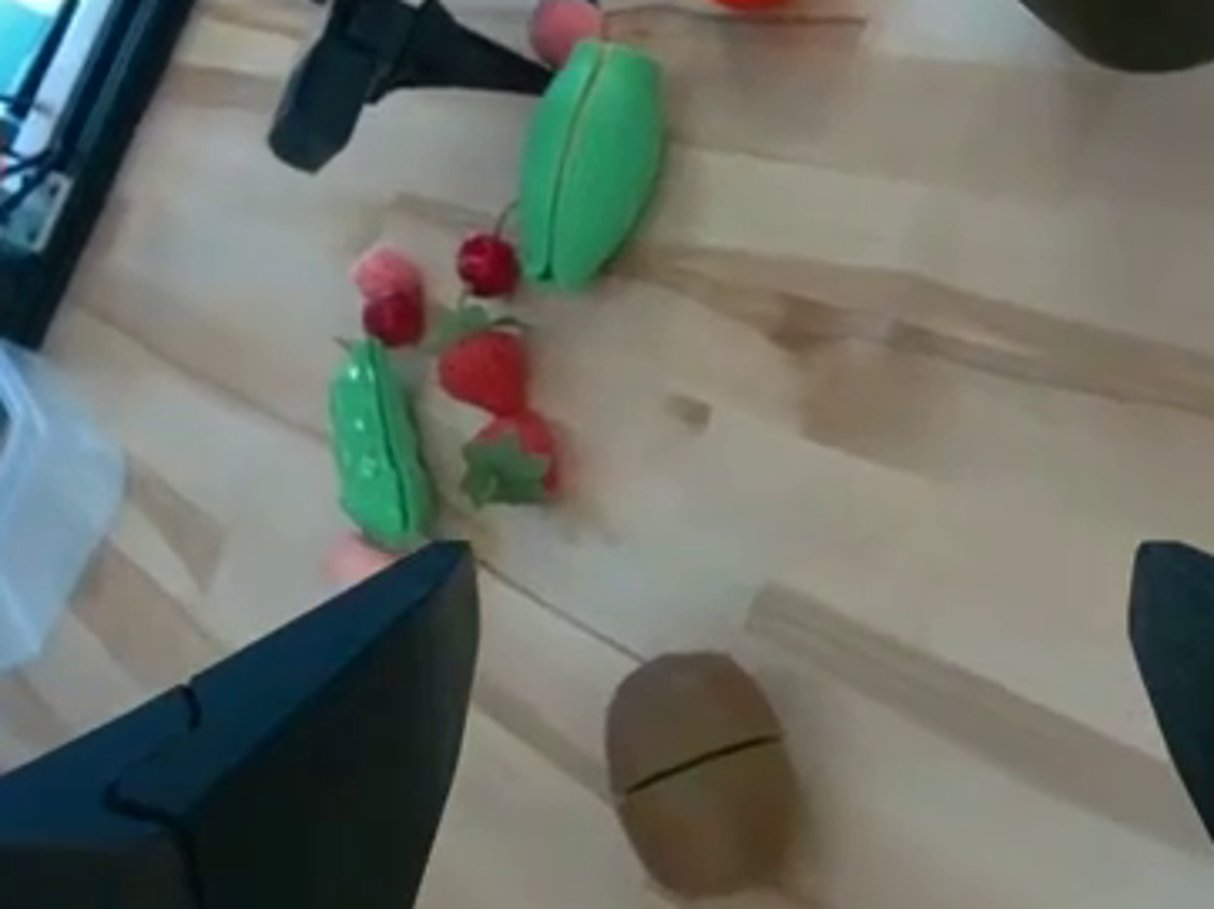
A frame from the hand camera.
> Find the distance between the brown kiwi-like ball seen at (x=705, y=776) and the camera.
28.3 cm.
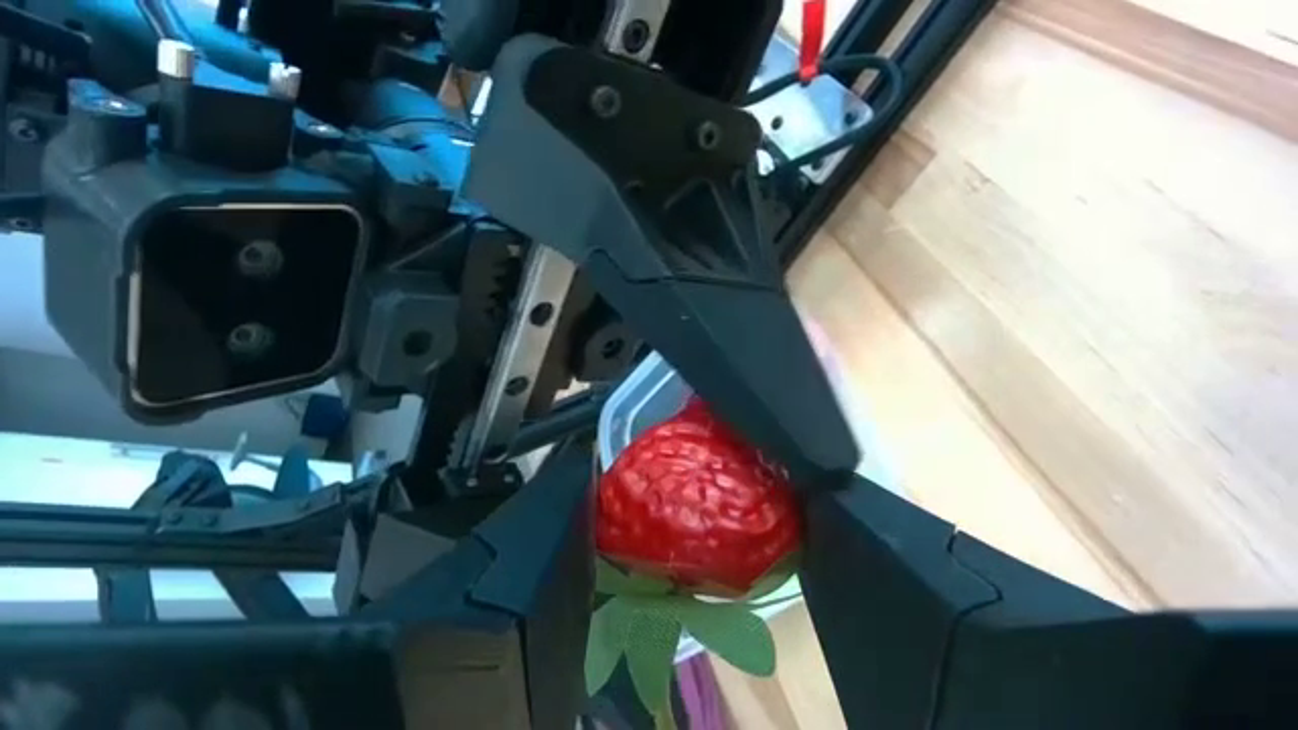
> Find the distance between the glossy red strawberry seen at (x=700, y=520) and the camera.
8.9 cm.
